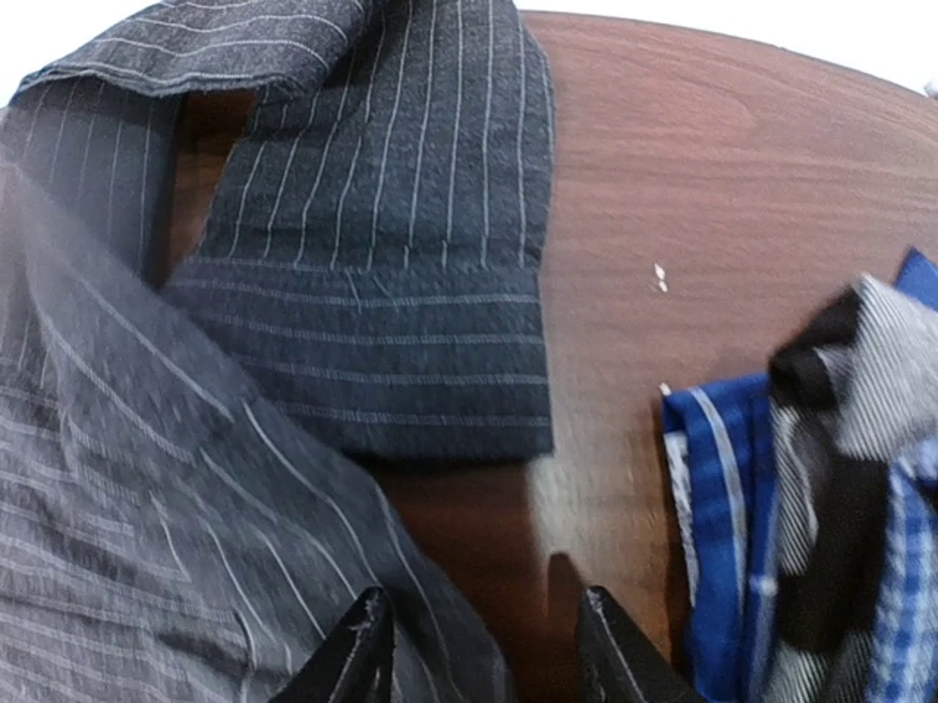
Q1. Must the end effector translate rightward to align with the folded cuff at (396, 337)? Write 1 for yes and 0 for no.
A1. 0

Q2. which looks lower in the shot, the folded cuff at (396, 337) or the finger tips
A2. the finger tips

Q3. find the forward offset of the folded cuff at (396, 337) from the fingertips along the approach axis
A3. 6.6 cm

